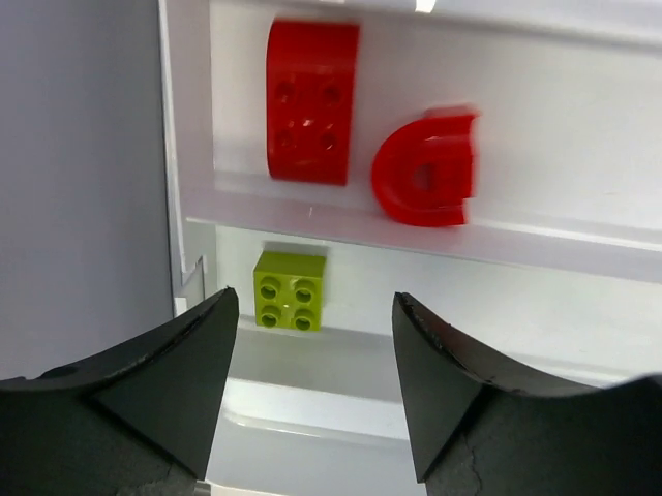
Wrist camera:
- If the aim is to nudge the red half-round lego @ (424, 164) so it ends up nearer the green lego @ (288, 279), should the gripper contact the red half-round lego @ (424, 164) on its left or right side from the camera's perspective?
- right
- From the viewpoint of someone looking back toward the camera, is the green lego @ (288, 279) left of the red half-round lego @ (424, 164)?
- no
